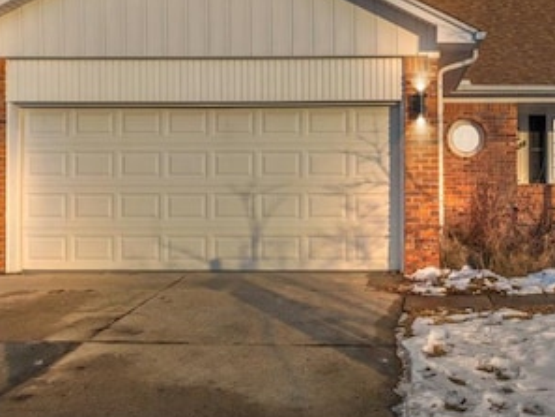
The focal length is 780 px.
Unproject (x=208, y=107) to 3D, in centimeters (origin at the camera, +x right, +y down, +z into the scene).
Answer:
(-92, -137, 1068)

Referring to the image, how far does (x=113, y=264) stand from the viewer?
36.1ft

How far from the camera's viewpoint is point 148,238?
35.8 ft

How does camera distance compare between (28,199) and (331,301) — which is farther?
(28,199)

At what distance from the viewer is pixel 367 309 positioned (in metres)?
8.21

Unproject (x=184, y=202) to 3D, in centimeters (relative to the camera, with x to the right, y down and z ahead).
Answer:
(-123, -9, 1079)

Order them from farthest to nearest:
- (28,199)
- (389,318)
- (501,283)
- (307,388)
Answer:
(28,199)
(501,283)
(389,318)
(307,388)

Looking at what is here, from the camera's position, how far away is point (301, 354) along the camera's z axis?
6607 mm

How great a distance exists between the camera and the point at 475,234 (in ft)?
35.8

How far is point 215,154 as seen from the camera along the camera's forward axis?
10705mm

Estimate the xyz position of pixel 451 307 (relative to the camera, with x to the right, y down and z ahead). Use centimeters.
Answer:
(185, 106, 818)

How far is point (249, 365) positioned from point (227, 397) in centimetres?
76

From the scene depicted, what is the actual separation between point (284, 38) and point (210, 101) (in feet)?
4.28

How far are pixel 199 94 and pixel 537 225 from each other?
5.22 meters

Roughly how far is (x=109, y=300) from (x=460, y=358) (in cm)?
439

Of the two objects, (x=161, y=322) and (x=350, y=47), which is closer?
(x=161, y=322)

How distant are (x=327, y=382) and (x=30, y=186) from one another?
661 cm

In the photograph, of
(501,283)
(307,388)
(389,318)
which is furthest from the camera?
(501,283)

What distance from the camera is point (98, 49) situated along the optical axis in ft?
34.3

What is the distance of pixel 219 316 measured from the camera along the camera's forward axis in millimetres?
8071

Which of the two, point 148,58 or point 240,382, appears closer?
point 240,382

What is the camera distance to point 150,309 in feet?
28.0

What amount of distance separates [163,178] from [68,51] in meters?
2.05
